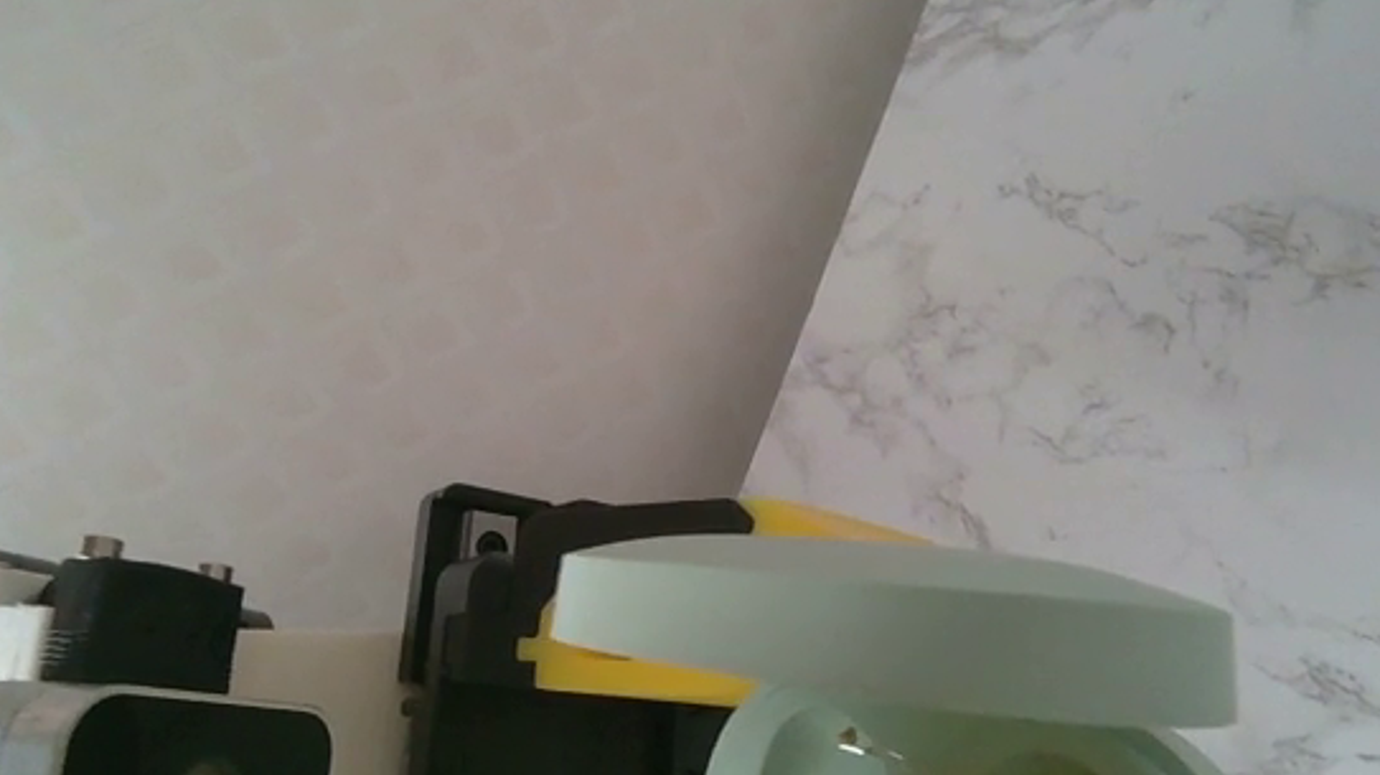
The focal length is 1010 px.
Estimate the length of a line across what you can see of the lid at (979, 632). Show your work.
Real size ~ 5.2 cm
Edge pixels: (560, 586), (1232, 660)
Size in the image = sqrt((1232 - 560)**2 + (660 - 586)**2) = 676 px
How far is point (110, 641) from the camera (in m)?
0.123
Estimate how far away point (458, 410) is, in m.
0.677
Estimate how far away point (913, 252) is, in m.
0.603
